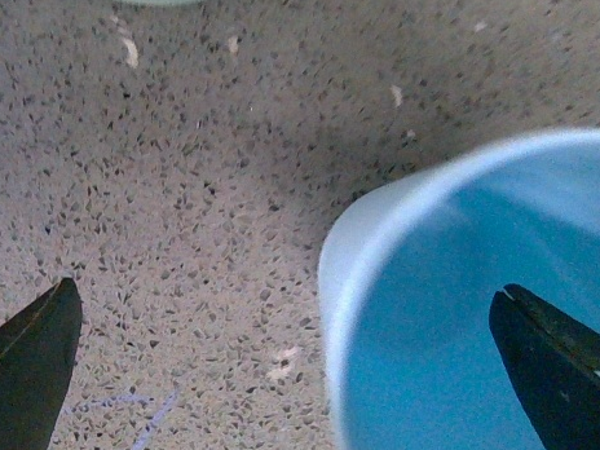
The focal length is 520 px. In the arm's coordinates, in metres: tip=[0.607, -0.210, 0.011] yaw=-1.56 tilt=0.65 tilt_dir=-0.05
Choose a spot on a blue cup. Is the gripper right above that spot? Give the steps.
Blue cup: at (574, 199)
Where the gripper would land: (253, 282)
Gap right in the image ≈ 0.064 m
Gap up in the image ≈ 0.021 m
Image right, in the arm's axes = (cos(yaw), sin(yaw)) = (cos(-1.56), sin(-1.56)) = (0.011, -1.000)
Image up, in the arm's axes = (-sin(yaw), cos(yaw)) = (1.000, 0.011)
Move = gap right × image right + gap up × image up = 0.064 × (0.011, -1.000) + 0.021 × (1.000, 0.011) = (0.022, -0.064) m
Target = tip + move = (0.607, -0.210) + (0.022, -0.064) = (0.629, -0.274) m
Length of the move = √(0.022² + (-0.064)²) = 0.068 m
Lined up (within 0.02 m)? 0.068 ≥ 0.02, so no
